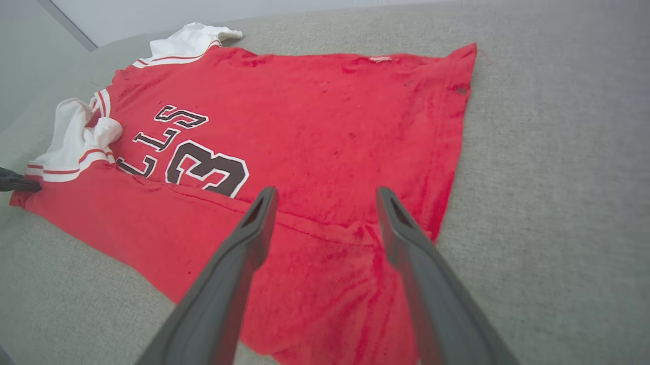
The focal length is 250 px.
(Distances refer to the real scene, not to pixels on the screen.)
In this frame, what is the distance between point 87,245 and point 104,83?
0.286 meters

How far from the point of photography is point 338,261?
143 millimetres

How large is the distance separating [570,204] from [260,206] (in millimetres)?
168

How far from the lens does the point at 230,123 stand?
230mm

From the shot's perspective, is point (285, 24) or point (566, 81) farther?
point (285, 24)

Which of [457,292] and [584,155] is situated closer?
[457,292]

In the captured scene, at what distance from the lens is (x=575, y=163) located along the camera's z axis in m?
0.144

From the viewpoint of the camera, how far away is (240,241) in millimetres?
78

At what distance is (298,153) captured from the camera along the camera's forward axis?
0.628ft

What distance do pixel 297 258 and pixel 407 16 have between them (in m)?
0.282

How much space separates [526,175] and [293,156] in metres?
0.153

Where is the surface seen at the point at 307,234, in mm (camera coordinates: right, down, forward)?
(-9, 34, 154)

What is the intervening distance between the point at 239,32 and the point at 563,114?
0.360 m

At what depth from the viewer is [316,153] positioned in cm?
18.7

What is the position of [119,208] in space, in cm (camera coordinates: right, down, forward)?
(-17.0, 2.4, 20.3)

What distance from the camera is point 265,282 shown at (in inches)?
5.69

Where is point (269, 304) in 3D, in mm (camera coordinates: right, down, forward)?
(-30, 71, 139)

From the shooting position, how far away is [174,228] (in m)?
0.180

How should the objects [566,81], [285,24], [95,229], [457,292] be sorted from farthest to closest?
[285,24] > [95,229] > [566,81] > [457,292]

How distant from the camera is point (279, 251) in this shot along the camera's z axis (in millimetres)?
153

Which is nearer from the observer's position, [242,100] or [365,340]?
[365,340]

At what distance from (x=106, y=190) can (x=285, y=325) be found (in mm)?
202

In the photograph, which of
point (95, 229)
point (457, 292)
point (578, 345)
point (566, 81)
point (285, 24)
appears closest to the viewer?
point (457, 292)
